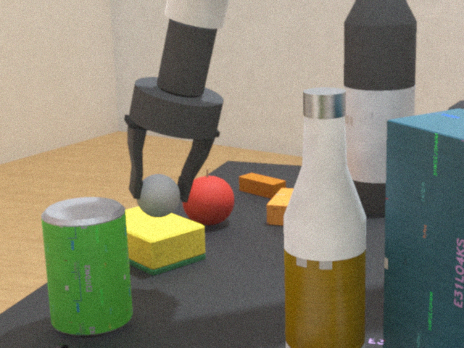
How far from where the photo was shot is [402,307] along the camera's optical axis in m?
0.616

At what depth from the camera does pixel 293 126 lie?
495.0 cm

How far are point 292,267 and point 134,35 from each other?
5.029m

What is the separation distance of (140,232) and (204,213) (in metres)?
0.127

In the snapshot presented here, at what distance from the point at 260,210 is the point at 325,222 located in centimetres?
49.5

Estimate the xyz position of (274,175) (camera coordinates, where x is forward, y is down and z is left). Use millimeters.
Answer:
(1252, 2, -62)

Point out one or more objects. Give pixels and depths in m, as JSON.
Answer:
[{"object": "ball", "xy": [159, 196], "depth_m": 0.814}, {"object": "block", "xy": [261, 185], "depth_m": 1.148}]

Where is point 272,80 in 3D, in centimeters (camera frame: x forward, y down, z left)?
(495.8, -54.5, -23.8)

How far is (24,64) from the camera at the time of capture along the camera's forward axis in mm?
5057

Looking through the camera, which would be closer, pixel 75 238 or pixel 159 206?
pixel 75 238

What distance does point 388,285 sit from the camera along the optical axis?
0.626m

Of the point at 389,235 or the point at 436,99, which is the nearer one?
the point at 389,235

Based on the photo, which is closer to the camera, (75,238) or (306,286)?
(306,286)

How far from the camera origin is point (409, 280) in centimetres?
60.4

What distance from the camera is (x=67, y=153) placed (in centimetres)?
522.3

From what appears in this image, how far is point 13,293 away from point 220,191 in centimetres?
230.8

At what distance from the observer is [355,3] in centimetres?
103.2

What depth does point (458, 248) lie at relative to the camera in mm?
554
